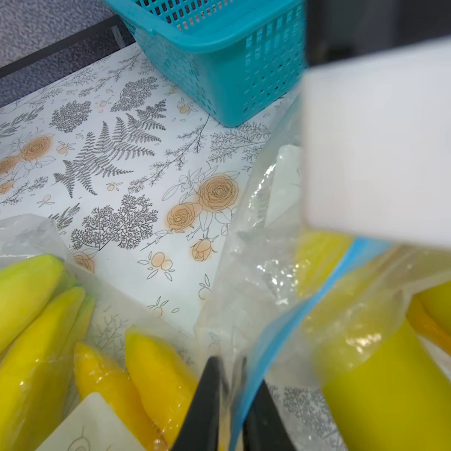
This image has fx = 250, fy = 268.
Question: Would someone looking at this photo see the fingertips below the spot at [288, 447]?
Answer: No

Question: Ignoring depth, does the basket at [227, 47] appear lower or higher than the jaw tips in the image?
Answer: Higher

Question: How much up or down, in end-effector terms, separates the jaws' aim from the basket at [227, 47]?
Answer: 11.2 cm up

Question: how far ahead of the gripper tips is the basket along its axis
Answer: Around 16.3 cm

